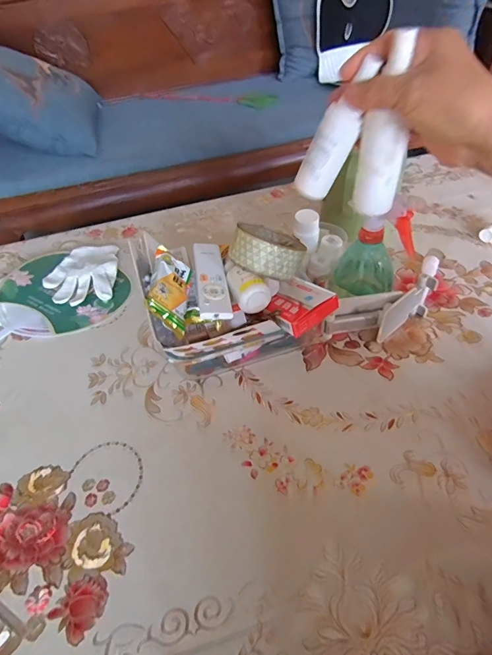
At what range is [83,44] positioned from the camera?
1.526m

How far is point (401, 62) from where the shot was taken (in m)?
0.277

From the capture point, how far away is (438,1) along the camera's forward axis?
4.340 feet

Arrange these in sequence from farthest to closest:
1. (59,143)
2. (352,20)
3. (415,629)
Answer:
(352,20), (59,143), (415,629)

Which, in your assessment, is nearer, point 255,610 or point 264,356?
point 255,610

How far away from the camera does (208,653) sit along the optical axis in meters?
0.312

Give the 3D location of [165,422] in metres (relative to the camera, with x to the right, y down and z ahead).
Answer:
(-0.098, 0.116, 0.460)

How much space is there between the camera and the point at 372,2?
147.2 centimetres

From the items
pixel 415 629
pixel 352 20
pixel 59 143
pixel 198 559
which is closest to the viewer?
pixel 415 629

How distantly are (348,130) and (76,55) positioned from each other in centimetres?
173.7

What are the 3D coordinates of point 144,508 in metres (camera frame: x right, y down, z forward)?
(-0.106, 0.190, 0.394)

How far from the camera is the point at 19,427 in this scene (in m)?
0.472

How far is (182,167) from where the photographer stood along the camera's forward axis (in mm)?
1384

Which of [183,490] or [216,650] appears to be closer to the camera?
[216,650]

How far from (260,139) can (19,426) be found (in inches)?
47.92

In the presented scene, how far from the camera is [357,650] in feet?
1.001

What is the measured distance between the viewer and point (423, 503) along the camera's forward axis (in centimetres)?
37.7

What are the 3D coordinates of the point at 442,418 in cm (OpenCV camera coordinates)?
(23.0, 10.6, 43.8)

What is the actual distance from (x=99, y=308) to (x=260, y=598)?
462mm

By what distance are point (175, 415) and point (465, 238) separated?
0.576 m

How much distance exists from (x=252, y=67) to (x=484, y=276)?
5.477ft

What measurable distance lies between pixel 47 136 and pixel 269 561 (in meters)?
1.365

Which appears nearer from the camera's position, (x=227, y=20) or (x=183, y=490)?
(x=183, y=490)
